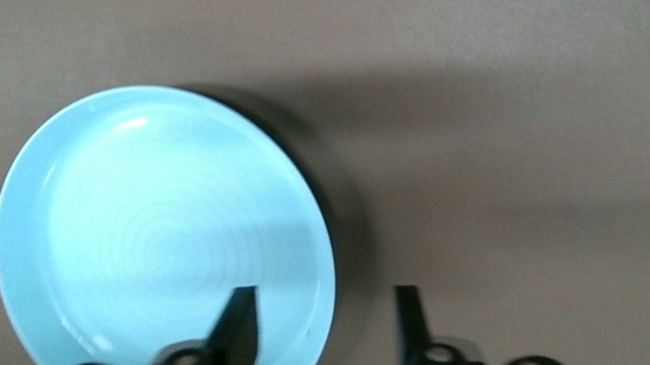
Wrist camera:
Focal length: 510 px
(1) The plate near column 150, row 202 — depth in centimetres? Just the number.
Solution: 26.6
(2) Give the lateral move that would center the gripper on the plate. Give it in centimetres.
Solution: 9.6 to the left
